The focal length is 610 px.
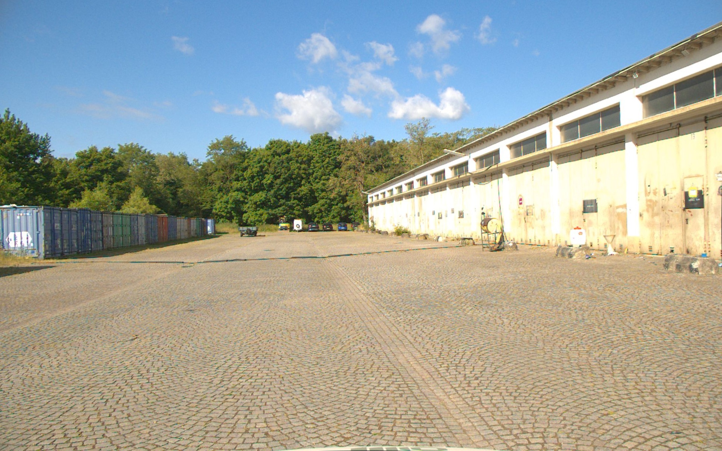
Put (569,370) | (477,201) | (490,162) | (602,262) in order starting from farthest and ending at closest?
(477,201)
(490,162)
(602,262)
(569,370)

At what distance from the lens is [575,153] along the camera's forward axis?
23712 mm

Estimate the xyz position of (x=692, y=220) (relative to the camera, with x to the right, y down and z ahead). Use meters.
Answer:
(9.04, -0.03, 16.88)

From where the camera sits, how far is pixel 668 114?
1705 centimetres

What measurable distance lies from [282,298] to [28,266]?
18.6 meters

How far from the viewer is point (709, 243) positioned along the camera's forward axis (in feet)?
53.2

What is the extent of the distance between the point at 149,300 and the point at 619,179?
51.0ft

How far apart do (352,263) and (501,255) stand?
570 centimetres

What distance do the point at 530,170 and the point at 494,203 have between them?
5.47 m

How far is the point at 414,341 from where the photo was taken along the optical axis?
785 cm

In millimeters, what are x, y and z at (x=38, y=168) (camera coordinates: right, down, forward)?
(-38742, -6027, 71601)

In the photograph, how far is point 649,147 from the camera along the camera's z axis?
1875 centimetres

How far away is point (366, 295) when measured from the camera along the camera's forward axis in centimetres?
1300

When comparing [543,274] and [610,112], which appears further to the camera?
[610,112]

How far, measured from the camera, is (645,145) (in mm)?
19026

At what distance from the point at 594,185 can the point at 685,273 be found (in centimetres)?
958

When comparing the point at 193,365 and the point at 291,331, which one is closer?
the point at 193,365

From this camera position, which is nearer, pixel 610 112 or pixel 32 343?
pixel 32 343

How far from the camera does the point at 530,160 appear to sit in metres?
27.9

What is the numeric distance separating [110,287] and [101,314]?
6.55 metres

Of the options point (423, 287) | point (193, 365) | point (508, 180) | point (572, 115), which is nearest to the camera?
point (193, 365)

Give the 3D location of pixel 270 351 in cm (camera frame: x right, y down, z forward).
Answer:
(-115, 149, 729)

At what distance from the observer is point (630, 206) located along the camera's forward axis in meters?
19.7
